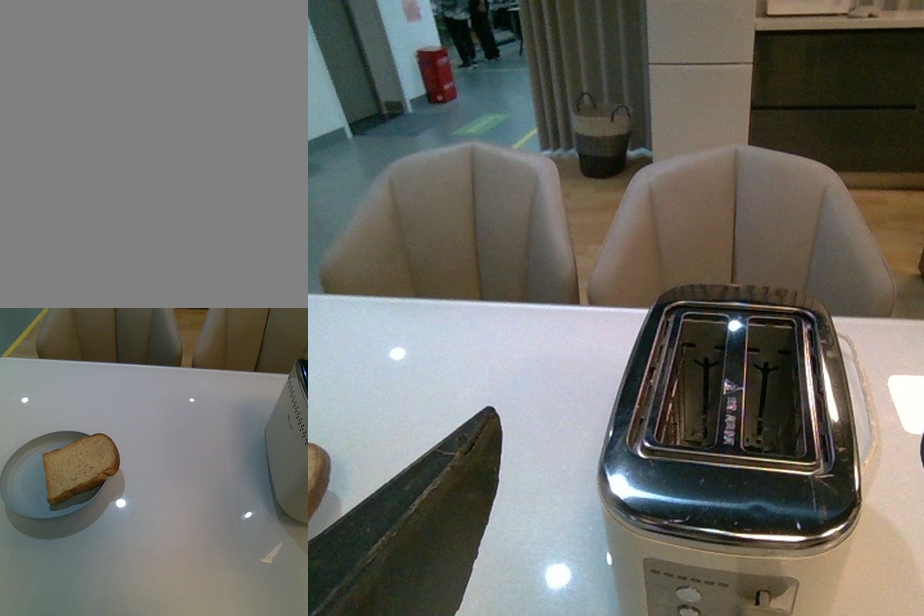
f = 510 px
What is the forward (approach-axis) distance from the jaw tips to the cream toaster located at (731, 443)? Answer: About 0.15 m.
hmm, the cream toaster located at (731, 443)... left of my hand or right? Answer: Right.
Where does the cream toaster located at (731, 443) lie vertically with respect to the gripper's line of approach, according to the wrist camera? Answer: 0.15 m down.
